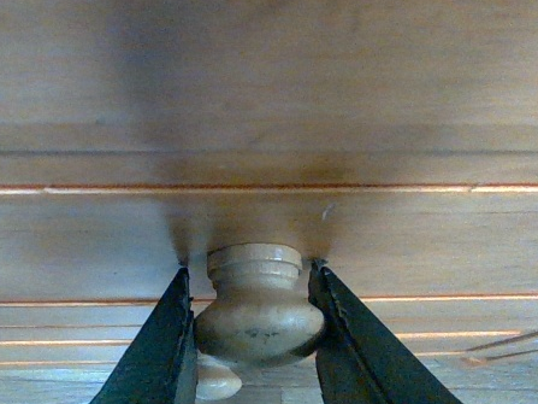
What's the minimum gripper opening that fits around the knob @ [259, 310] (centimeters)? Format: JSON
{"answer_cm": 1.7}
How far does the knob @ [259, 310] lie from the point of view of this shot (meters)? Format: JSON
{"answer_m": 0.076}
